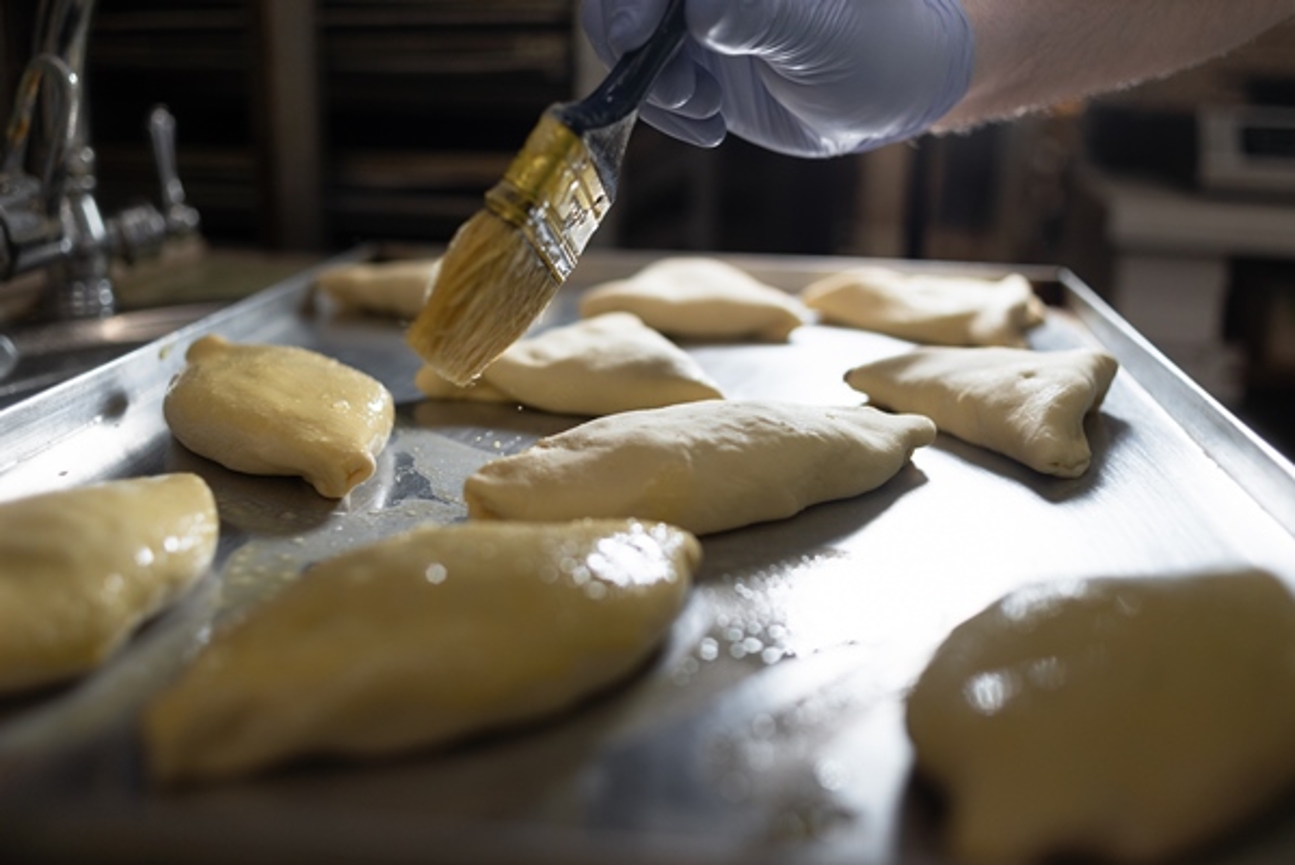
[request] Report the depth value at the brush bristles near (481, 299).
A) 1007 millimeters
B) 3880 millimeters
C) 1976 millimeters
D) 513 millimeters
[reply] D
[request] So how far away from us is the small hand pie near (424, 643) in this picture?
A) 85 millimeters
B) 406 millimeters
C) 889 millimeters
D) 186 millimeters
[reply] B
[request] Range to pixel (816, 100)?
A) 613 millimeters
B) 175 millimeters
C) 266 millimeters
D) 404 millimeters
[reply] A
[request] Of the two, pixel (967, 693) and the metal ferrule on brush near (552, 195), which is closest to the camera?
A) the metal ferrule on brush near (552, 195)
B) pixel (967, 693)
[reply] B
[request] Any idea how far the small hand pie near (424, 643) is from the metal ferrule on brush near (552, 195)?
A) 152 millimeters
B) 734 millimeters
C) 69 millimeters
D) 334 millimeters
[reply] A
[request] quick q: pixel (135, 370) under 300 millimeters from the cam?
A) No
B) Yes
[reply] A
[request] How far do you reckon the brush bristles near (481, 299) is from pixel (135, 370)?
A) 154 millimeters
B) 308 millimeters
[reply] A
